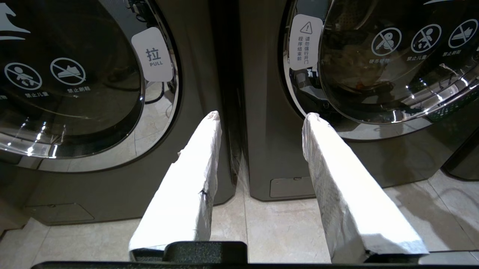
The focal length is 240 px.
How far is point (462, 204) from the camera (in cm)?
79.2
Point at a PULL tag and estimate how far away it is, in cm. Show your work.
Pixel: (153, 54)
Endpoints: (144, 30), (162, 81)
Span in the image = sqrt((162 - 144)^2 + (81 - 30)^2) = 54 px
Physical span ≈ 9.4 cm
Depth = focal length * physical span / span in the image = 240 * 9.4 / 54 = 41.8 cm
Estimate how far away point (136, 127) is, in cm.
52.5
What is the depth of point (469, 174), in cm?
81.6
